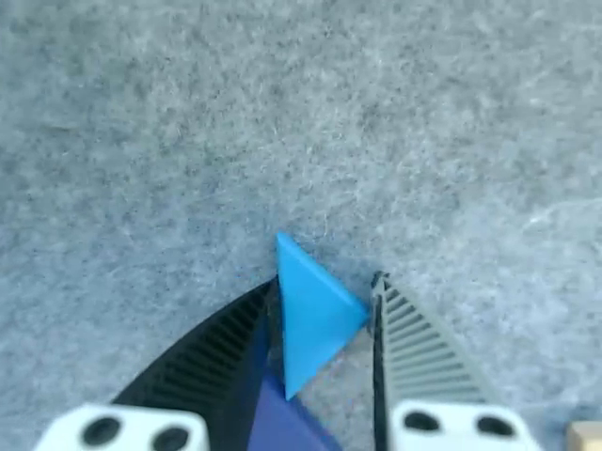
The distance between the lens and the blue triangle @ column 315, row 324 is 0.105 m.
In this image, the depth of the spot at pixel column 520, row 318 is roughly 0.108 m.
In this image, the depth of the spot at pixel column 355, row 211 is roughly 0.105 m.
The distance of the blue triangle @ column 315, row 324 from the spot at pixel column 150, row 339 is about 0.046 m.
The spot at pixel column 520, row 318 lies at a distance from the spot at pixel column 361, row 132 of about 0.062 m.
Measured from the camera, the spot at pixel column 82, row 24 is 0.101 m away.
